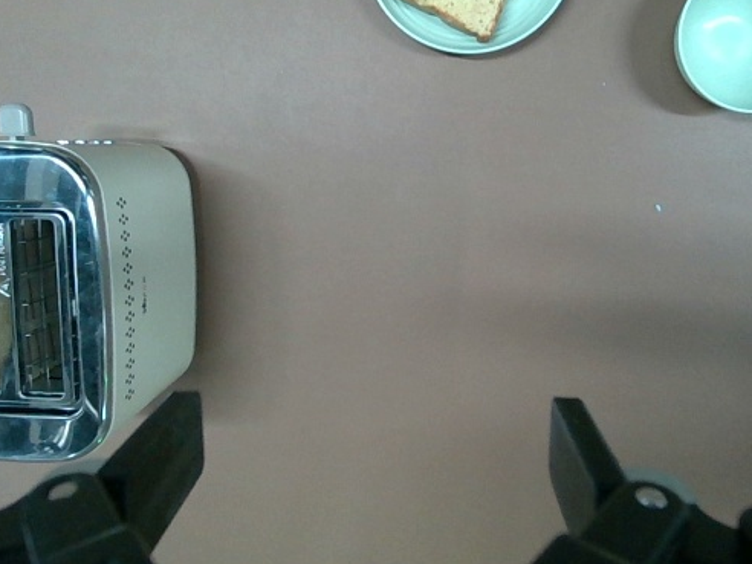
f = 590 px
- axial distance tip to the toaster at pixel [84, 220]: 27.6 centimeters
- pre-approach TCP alignment for the toaster at pixel [84, 220]: 23.5 centimeters to the left and 2.7 centimeters up
